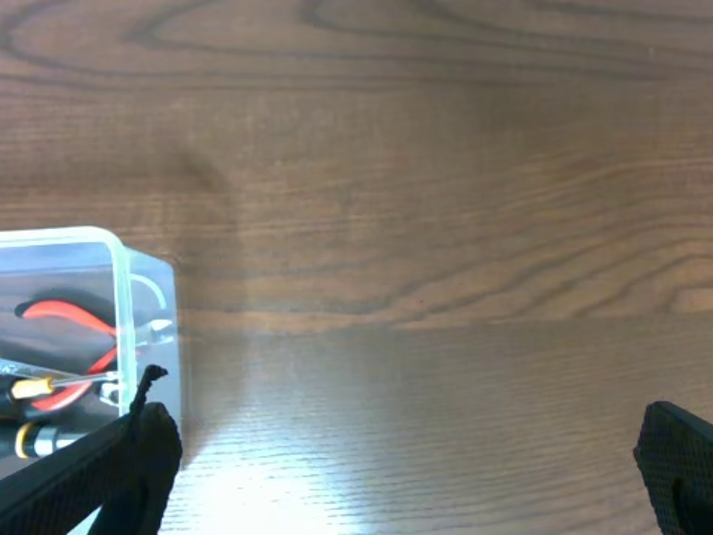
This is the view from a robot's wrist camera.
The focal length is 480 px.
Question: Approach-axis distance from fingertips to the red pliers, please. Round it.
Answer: approx. 23 cm

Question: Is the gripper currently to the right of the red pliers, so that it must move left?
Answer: yes

